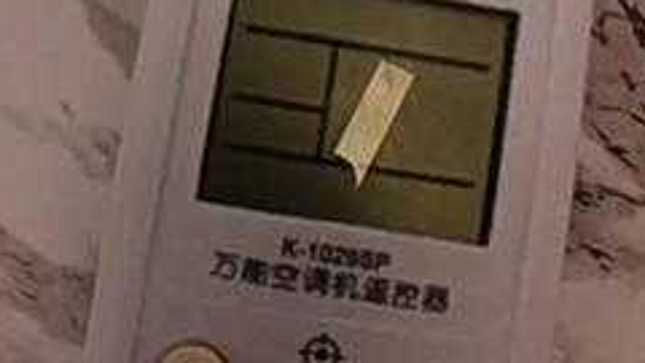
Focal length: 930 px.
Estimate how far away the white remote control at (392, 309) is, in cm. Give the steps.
True span ≈ 4.8 cm
Opposite edges: (100, 267), (552, 332)
Apparent span = √((552 − 100)² + (332 − 267)²) = 457 px
Depth = focal length × true span ÷ apparent span = 930 × 4.8 ÷ 457 = 9.8 cm
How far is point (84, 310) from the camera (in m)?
0.112
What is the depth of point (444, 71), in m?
0.097
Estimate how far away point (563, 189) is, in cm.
9.6
